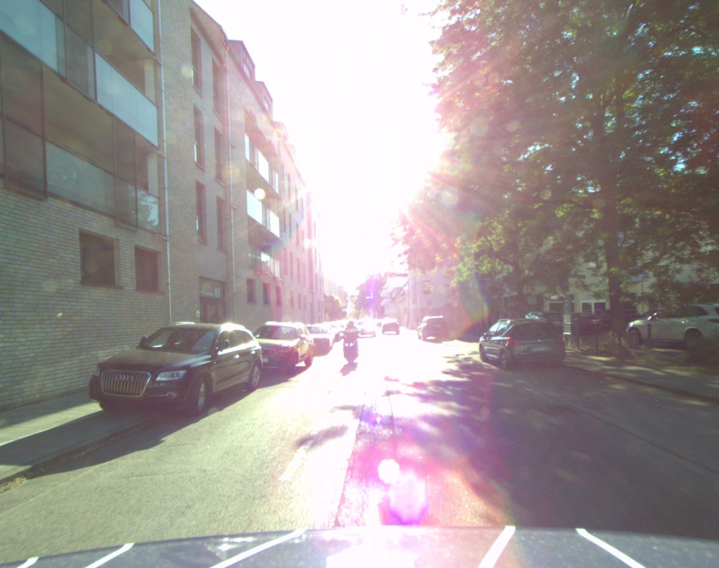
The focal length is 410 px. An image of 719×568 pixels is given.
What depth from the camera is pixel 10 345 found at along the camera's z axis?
7649mm

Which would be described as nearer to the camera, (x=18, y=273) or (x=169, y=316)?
(x=18, y=273)

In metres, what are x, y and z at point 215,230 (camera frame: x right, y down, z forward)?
(-5.90, -2.12, 17.36)

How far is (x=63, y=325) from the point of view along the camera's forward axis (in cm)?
888

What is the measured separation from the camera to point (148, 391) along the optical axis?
262 inches

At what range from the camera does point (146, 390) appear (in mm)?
7291

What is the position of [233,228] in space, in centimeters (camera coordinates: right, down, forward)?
(-572, -243, 1911)

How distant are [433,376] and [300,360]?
5.31 m

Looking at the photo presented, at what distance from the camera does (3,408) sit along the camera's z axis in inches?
290

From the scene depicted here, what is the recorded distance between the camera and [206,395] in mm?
7768

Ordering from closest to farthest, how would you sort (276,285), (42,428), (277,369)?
(42,428) → (277,369) → (276,285)

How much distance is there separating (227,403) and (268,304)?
50.9 feet

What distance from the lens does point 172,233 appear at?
44.8 feet

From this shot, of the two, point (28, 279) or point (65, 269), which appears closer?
point (28, 279)

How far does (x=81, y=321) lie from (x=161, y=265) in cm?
380

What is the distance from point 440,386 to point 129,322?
8394 mm

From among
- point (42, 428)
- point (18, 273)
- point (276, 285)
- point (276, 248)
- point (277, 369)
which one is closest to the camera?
point (42, 428)

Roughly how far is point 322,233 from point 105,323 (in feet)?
137

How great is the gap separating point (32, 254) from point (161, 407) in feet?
14.4

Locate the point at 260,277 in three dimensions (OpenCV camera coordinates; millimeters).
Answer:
(-5375, -272, 22726)

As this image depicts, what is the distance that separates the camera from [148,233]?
1239cm

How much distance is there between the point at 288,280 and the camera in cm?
2878

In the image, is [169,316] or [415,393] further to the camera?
[169,316]
